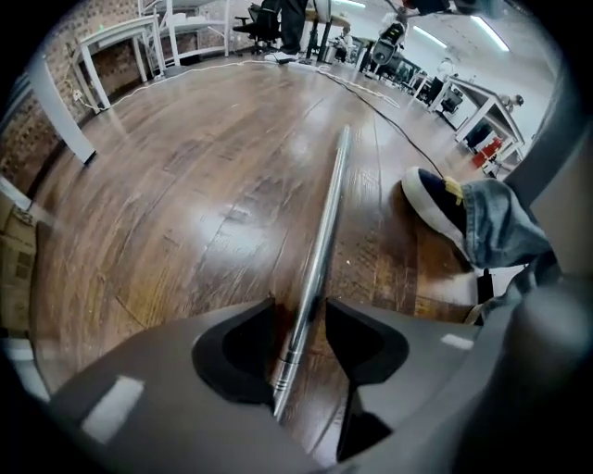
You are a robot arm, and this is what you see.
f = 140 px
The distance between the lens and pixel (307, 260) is 124 millimeters.
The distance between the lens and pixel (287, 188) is 151 millimeters.
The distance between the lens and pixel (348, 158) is 193 millimeters.
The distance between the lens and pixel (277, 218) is 135 millimeters.
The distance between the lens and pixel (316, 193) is 155 millimeters.
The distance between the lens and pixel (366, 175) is 185 millimeters.
